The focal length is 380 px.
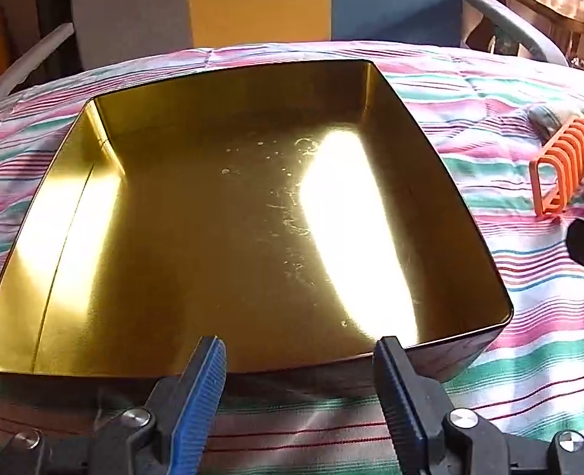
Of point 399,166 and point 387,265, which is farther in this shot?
point 399,166

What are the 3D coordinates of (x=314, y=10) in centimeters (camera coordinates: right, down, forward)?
(5.6, -59.6, 88.0)

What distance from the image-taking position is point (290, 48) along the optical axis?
1.530 feet

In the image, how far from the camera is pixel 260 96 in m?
0.341

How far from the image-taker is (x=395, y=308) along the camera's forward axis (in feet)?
0.719

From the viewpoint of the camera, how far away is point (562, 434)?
6.2cm

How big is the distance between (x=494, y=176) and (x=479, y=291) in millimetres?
160

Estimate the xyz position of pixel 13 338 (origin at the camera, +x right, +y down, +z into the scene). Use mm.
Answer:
(-169, 60, 180)

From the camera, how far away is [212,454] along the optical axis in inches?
6.58

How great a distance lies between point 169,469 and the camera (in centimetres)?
6.4

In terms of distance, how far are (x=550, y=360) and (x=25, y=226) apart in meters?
0.344

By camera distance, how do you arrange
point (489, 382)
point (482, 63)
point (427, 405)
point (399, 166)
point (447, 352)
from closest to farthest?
point (427, 405) < point (447, 352) < point (489, 382) < point (399, 166) < point (482, 63)

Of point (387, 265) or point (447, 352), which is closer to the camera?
point (447, 352)

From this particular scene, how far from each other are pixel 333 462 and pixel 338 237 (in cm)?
14.5

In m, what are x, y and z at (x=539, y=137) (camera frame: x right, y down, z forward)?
(0.267, -0.110, 0.341)

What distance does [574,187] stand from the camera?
0.856 ft

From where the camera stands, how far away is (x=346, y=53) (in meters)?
0.445

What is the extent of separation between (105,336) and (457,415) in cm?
21.0

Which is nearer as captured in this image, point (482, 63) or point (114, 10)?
point (482, 63)

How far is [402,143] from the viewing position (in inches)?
10.77

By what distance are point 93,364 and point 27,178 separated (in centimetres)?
24.5

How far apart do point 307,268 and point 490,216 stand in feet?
0.490

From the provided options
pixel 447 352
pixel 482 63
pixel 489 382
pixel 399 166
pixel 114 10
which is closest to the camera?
pixel 447 352
